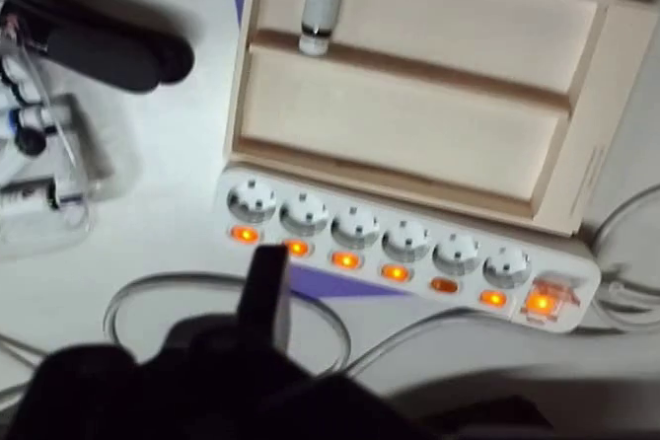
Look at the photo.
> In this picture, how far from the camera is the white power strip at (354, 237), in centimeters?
around 59.0 cm
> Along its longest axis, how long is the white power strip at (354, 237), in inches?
around 12.3 in
